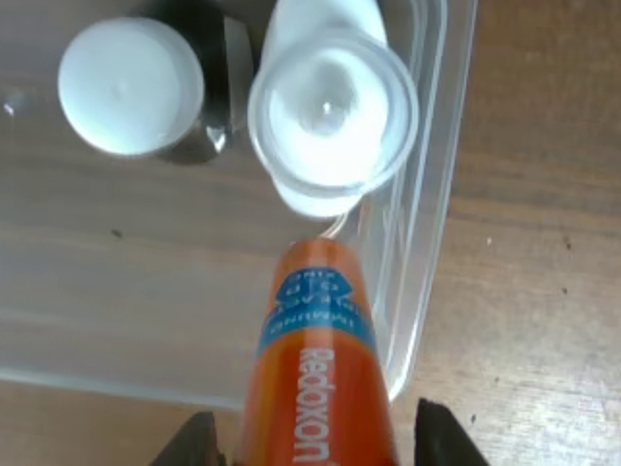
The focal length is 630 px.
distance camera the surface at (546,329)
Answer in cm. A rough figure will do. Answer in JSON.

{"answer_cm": 28}

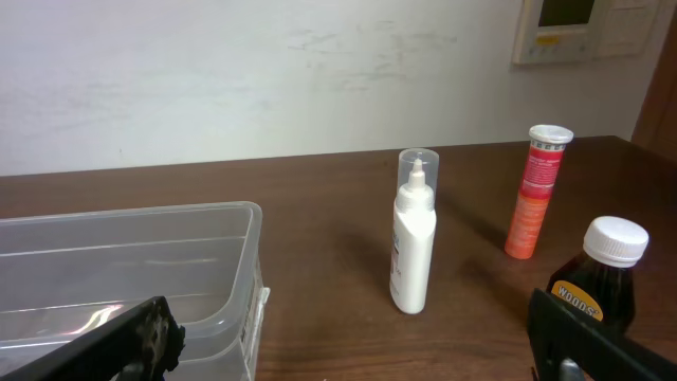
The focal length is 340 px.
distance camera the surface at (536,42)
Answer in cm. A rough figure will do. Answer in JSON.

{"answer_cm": 54}

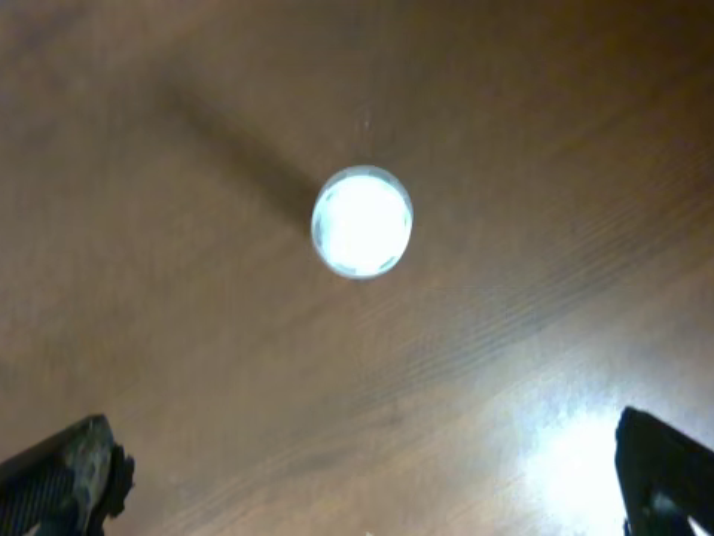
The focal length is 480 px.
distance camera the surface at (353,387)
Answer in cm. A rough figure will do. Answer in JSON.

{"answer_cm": 31}

